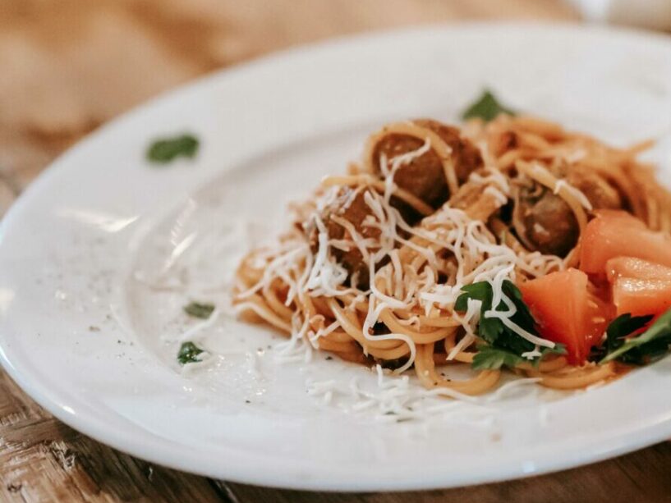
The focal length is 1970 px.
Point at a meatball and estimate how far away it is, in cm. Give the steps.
Position in the image: (427, 162)
Endpoints: (372, 157), (480, 164)
Span in the image = sqrt((480 - 372)^2 + (164 - 157)^2) = 108 px
True span: about 3.5 cm
Distance = focal length * true span / span in the image = 1970 * 3.5 / 108 = 63.8 cm
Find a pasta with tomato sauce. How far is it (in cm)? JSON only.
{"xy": [481, 260], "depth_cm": 61.5}
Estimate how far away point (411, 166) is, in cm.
63.5
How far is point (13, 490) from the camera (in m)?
0.586
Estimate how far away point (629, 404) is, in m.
0.538
